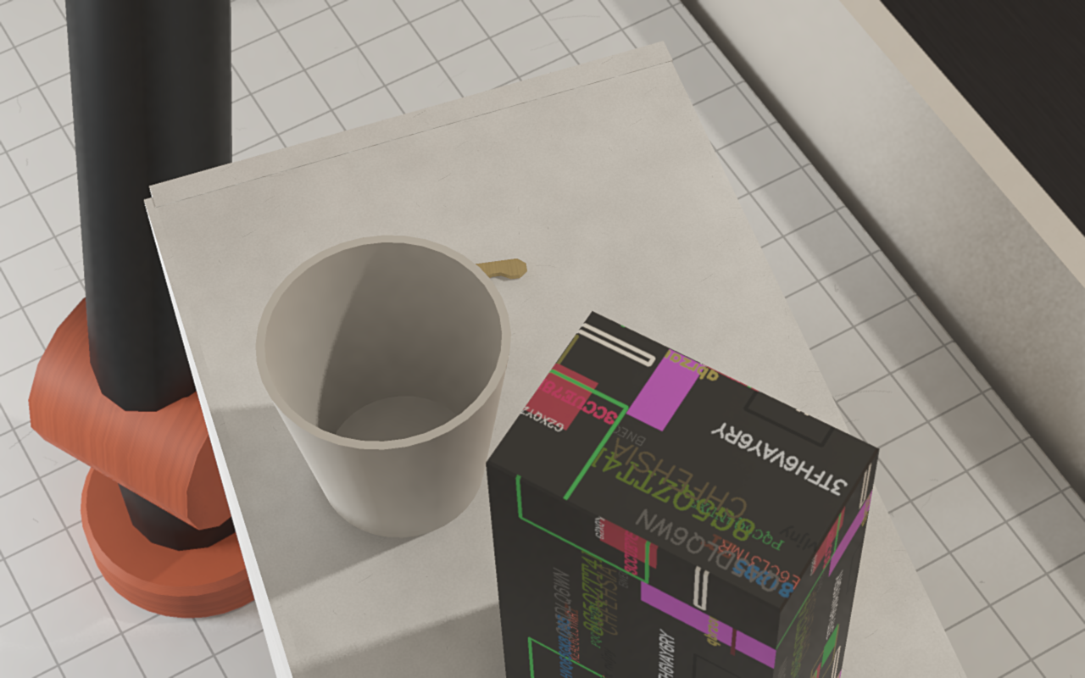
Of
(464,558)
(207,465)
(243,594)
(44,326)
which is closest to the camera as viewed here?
(464,558)

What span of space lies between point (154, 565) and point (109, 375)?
0.513ft

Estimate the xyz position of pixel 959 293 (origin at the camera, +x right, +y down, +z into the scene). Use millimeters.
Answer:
(249, -27, 1459)

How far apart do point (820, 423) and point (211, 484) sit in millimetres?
639

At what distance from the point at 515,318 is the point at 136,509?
49.4 centimetres

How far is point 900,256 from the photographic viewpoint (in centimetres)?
151.2

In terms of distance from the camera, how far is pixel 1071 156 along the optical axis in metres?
2.390

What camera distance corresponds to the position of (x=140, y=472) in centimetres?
126.3

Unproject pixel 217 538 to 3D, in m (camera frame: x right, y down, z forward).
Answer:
(-0.181, 0.111, 1.361)

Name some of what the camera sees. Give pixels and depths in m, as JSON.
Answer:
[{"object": "cup", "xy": [388, 377], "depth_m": 0.875}]

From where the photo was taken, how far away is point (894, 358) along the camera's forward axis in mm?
1460

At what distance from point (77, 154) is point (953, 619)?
0.553m

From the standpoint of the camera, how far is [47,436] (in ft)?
4.243

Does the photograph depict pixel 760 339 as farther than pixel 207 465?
No

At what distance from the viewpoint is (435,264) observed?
2.714ft

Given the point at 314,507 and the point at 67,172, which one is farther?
the point at 67,172

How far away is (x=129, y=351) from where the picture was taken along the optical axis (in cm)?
122.1

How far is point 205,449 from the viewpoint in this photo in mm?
1246
